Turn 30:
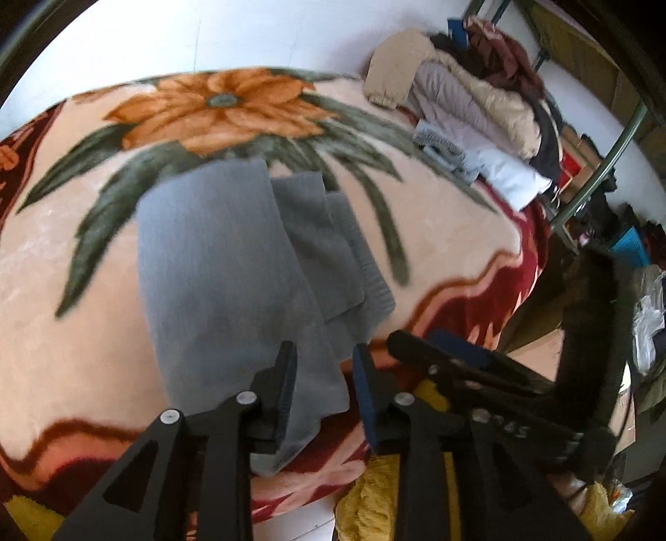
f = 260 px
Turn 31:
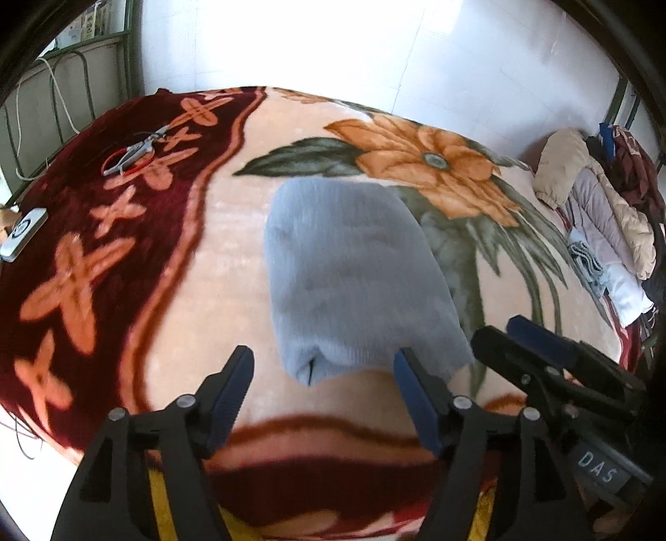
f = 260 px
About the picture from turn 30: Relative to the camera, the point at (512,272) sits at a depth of 40 cm.
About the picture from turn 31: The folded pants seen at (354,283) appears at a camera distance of 20 cm.
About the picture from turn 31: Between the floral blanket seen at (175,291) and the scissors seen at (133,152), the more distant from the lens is the scissors.
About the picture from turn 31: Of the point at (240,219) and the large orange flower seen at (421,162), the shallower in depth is the point at (240,219).
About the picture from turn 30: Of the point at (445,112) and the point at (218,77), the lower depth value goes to the point at (218,77).
